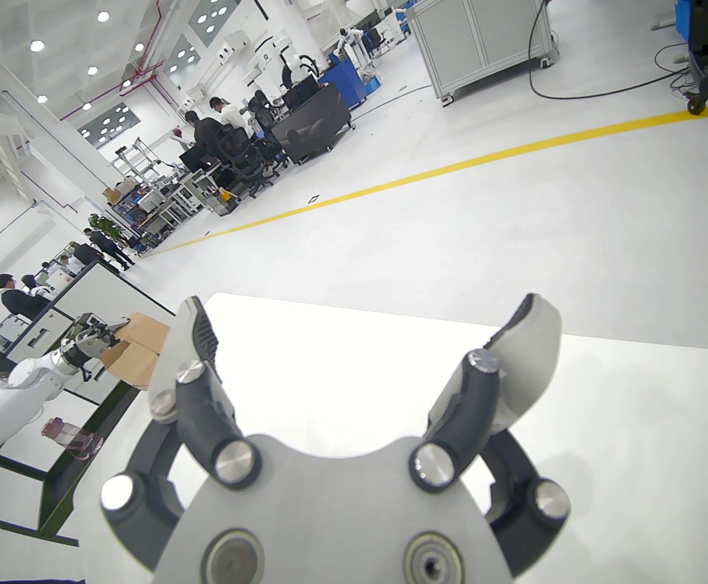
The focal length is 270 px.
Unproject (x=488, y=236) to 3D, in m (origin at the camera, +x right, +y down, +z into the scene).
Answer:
(0.661, -0.187, 1.216)

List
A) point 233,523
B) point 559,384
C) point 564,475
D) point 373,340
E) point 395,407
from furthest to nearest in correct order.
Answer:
point 373,340, point 395,407, point 559,384, point 564,475, point 233,523

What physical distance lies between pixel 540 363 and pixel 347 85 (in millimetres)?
4280

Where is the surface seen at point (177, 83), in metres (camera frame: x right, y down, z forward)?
(-3.831, -4.304, 5.580)

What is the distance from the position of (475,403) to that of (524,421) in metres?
0.22

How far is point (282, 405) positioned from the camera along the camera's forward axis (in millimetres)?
384

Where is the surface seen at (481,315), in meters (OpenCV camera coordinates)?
(0.508, 0.150, 0.983)

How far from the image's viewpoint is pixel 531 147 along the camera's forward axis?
1458mm

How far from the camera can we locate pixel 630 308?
2.376ft

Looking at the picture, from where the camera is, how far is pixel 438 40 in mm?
1897

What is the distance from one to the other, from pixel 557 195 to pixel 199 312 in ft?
4.95

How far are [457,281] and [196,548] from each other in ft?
3.97

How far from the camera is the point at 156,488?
0.200 ft

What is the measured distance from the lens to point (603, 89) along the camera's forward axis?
4.753 feet

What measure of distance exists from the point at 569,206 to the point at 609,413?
4.032 feet

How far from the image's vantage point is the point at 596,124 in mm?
1302

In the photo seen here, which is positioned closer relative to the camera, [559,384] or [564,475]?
[564,475]

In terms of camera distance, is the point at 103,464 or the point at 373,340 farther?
the point at 103,464

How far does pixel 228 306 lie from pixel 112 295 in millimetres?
1134

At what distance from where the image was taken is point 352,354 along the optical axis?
0.38m

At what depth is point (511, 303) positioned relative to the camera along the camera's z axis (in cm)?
94.9

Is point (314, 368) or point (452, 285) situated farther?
point (452, 285)

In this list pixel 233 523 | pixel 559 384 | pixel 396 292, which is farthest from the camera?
pixel 396 292
